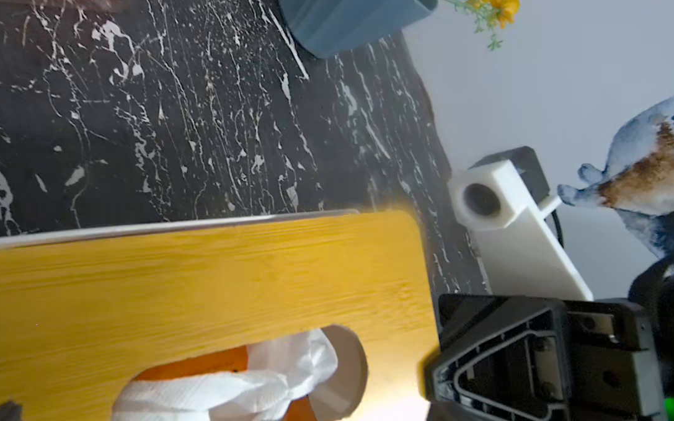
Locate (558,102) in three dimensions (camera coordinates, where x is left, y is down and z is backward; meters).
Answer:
(-0.302, -0.147, -0.687)

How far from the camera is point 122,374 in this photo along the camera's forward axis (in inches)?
4.85

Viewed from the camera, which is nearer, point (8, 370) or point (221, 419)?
point (8, 370)

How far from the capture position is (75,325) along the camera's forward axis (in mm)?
115

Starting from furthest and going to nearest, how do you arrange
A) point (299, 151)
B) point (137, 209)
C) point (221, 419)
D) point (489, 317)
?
point (299, 151)
point (489, 317)
point (137, 209)
point (221, 419)

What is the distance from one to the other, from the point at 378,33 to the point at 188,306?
36.1 cm

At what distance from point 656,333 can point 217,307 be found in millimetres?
239

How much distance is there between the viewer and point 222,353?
161 mm

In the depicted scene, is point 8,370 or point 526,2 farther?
point 526,2

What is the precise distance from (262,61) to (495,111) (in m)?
0.461

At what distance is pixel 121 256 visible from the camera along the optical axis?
12.7 centimetres

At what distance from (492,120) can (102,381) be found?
0.708m

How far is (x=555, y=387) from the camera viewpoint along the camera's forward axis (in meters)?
0.258

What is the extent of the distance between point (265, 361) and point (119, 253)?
0.078 meters

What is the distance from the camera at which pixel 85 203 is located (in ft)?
0.686

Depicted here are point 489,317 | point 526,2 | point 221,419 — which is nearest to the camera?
point 221,419

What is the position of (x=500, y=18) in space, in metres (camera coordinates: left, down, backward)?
(-0.157, -0.183, -0.468)

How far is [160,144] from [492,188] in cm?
20.8

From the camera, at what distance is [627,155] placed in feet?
2.166

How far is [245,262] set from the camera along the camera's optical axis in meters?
0.163

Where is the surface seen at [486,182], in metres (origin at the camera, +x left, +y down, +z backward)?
(-0.083, -0.016, -0.273)

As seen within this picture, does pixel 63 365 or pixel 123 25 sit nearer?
pixel 63 365

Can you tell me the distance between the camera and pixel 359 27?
0.415 metres
